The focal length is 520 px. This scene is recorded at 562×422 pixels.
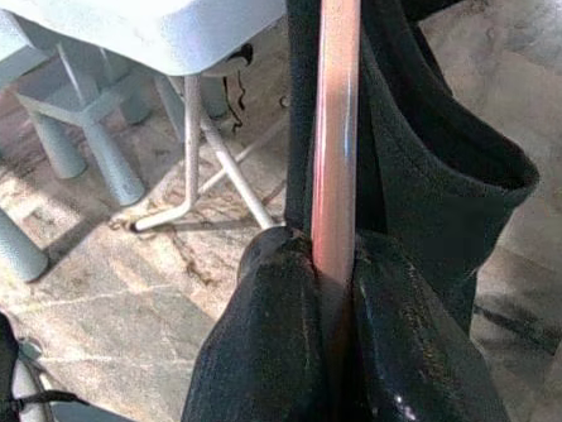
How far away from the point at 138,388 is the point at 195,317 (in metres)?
0.17

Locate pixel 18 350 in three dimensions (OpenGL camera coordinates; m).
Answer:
(-0.188, -0.100, -0.363)

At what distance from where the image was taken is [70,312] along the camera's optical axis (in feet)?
3.66

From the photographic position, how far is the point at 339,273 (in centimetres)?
7.7

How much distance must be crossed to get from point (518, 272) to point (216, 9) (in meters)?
0.88

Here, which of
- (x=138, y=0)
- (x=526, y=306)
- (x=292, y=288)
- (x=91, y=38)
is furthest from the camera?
(x=526, y=306)

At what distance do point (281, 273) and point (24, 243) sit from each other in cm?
122.1

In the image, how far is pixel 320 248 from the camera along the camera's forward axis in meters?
0.08

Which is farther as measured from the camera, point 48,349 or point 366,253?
point 48,349

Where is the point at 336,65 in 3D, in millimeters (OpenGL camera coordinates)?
(9, 25, -87)

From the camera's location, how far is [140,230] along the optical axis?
4.057 feet

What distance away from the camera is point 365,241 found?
0.08 m

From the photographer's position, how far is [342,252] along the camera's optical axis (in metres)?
0.08

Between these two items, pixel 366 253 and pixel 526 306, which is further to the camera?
pixel 526 306

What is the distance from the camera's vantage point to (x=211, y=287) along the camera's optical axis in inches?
42.98

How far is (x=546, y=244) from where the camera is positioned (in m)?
1.02

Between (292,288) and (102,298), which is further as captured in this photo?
(102,298)

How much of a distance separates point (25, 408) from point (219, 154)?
61.5 centimetres

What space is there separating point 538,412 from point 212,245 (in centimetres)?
71.8

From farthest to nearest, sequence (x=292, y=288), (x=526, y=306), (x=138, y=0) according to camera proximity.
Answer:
1. (x=526, y=306)
2. (x=138, y=0)
3. (x=292, y=288)

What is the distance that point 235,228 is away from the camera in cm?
118.8

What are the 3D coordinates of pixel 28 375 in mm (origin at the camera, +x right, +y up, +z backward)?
(-171, -112, -344)

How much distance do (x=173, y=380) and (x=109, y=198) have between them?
0.57 metres
